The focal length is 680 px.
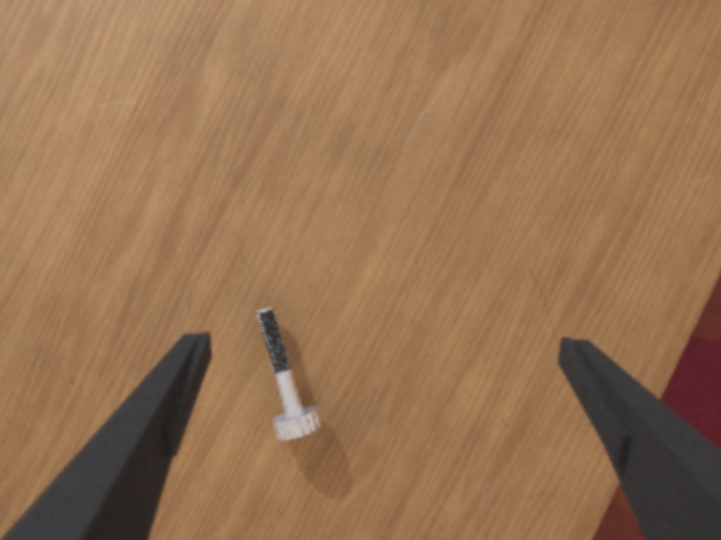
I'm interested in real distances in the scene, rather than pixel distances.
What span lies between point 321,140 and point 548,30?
0.107 metres

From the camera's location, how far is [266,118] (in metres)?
0.282

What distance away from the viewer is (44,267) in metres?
0.279

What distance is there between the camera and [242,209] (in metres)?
0.283

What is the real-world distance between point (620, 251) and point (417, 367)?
99 mm

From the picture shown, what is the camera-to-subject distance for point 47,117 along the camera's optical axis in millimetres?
277

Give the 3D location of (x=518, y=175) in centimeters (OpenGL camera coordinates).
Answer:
(6.7, 4.0, -28.9)

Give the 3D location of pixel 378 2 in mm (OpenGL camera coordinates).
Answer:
(8, 113, -284)

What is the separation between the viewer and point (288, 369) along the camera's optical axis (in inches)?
10.80

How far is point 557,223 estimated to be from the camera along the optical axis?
0.291 m

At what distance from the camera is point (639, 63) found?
29.1 cm

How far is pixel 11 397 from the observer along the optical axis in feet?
0.917

